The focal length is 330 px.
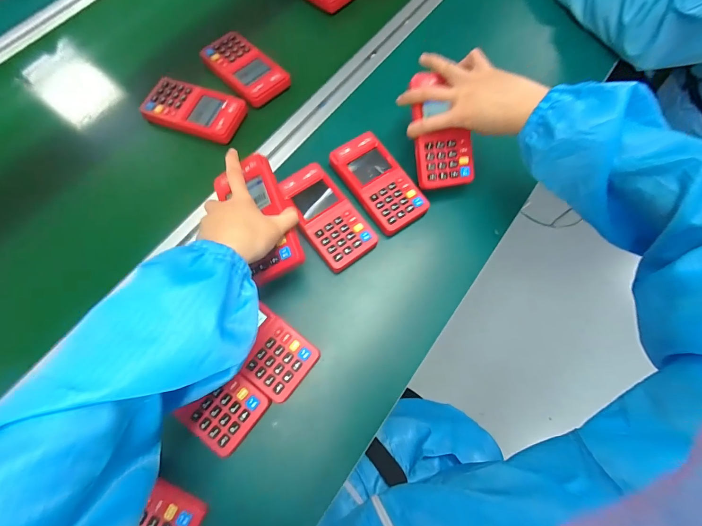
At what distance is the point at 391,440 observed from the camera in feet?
1.45

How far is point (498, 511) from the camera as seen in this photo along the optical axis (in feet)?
0.74

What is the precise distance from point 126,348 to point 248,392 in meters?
0.17

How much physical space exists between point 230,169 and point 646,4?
2.052 ft

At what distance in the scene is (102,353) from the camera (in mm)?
204

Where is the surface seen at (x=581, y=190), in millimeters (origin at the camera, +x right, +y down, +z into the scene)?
(228, -72, 331)

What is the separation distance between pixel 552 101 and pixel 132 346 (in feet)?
1.34

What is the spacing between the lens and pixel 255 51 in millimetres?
507

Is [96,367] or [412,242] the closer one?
[96,367]

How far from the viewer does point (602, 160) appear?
30.5cm

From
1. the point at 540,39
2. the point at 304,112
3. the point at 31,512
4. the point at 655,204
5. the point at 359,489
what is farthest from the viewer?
the point at 540,39

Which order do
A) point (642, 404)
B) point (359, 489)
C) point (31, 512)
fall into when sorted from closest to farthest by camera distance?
point (31, 512) → point (642, 404) → point (359, 489)

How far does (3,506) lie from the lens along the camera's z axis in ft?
0.54

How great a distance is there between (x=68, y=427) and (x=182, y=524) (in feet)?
0.64

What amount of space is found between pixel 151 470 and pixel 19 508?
9.3cm

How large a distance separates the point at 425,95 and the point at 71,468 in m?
0.45

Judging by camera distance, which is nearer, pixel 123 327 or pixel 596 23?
pixel 123 327

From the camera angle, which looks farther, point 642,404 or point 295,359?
point 295,359

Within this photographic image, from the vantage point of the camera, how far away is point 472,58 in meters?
0.38

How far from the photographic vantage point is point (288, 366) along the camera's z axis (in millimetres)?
361

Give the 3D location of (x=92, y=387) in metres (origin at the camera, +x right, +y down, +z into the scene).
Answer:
(-0.150, 0.072, 0.193)

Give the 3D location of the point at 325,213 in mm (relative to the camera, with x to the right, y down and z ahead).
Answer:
(-32, -62, 417)

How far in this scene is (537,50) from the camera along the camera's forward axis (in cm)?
61.3
